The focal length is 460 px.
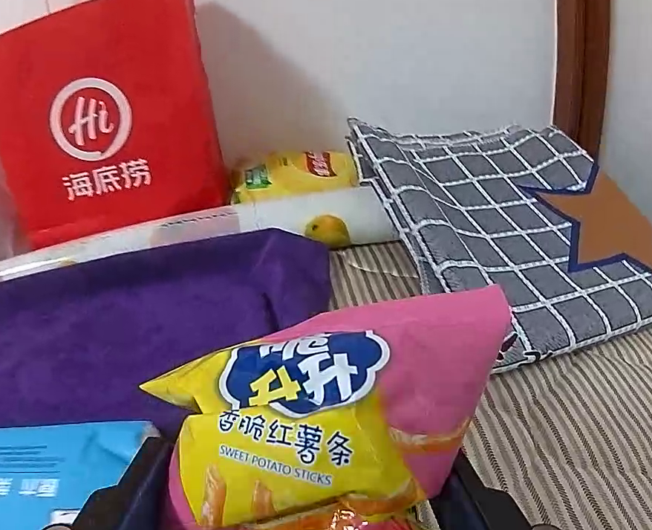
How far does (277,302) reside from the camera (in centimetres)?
32.0

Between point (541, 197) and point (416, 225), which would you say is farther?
point (541, 197)

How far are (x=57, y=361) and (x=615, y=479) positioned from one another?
0.40 metres

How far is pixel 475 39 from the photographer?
50.7 centimetres

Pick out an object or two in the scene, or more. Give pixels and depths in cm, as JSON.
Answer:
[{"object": "purple towel", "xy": [115, 323], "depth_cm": 34.5}]

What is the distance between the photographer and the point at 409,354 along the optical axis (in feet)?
0.31

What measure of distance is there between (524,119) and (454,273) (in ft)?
1.26

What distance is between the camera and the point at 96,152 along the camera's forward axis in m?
0.40

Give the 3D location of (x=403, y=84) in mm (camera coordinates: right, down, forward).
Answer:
(96, -224, 529)

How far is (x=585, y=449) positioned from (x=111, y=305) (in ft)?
1.24

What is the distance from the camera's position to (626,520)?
178 millimetres

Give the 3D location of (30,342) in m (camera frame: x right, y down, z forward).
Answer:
(-0.255, 0.059, 0.332)

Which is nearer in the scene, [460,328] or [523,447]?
[460,328]

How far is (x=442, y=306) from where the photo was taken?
0.11m

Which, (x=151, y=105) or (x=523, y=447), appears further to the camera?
(x=151, y=105)

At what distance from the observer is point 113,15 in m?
0.33

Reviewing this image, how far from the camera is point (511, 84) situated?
0.54 m

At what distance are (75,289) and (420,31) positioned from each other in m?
0.47
